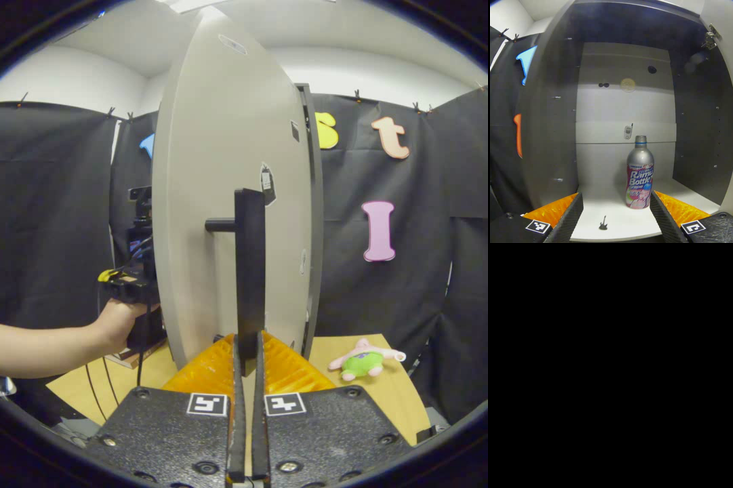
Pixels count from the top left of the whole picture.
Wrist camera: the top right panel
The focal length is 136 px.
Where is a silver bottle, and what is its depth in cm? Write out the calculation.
Pixel: (640, 175)
Endpoints: (627, 171), (653, 172)
Size in the image = sqrt((653 - 627)^2 + (172 - 171)^2) = 26 px
Physical size: about 5.3 cm
Depth = focal length * physical size / size in the image = 136 * 5.3 / 26 = 27.7 cm
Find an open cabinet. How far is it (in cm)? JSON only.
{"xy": [621, 220], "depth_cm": 22.0}
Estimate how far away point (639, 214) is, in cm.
24.0
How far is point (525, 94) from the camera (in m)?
0.117
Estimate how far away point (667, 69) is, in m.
0.448
